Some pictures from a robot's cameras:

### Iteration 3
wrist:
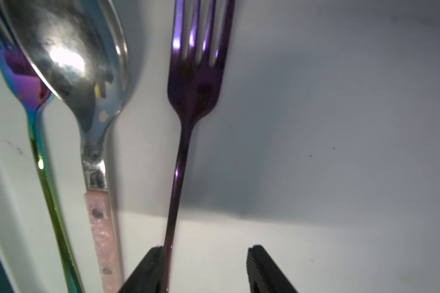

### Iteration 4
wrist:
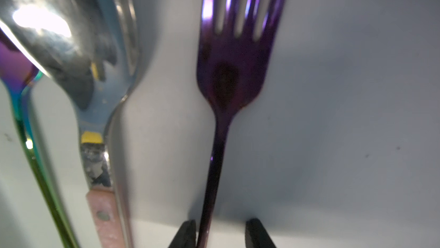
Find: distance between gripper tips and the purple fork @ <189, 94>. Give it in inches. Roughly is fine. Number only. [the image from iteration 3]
3
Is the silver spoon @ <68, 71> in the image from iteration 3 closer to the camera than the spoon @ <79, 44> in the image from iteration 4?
nope
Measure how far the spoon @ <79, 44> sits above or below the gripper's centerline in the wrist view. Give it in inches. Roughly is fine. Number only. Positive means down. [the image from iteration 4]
-3
